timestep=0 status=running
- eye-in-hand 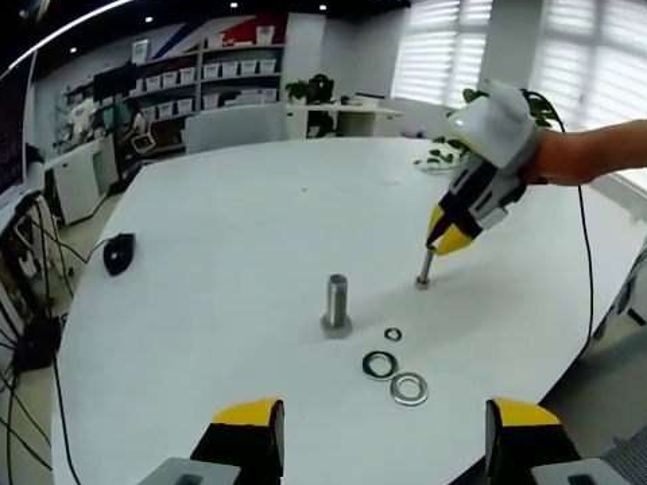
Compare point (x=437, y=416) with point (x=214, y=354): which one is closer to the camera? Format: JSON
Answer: {"answer": "point (x=437, y=416)"}
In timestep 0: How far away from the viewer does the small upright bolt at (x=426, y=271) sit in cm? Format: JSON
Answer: {"answer_cm": 34.7}
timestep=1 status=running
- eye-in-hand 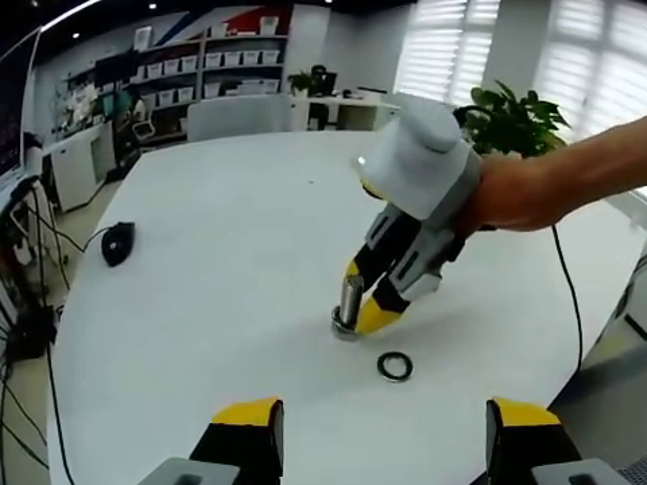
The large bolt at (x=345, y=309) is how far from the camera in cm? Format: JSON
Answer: {"answer_cm": 26.7}
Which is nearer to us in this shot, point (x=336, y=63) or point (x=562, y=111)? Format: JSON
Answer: {"answer": "point (x=562, y=111)"}
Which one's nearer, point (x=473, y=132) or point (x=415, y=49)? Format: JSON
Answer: {"answer": "point (x=473, y=132)"}
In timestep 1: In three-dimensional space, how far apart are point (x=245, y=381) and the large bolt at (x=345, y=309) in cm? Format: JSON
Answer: {"answer_cm": 11.8}
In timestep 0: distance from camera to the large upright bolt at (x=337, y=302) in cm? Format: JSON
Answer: {"answer_cm": 27.1}
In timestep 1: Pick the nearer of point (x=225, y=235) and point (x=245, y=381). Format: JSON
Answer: {"answer": "point (x=245, y=381)"}
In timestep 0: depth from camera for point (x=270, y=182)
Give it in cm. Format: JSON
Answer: {"answer_cm": 69.8}
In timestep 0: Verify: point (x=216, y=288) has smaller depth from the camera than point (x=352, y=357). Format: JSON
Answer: {"answer": false}
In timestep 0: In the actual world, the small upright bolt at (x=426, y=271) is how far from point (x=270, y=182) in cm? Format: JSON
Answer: {"answer_cm": 48.0}
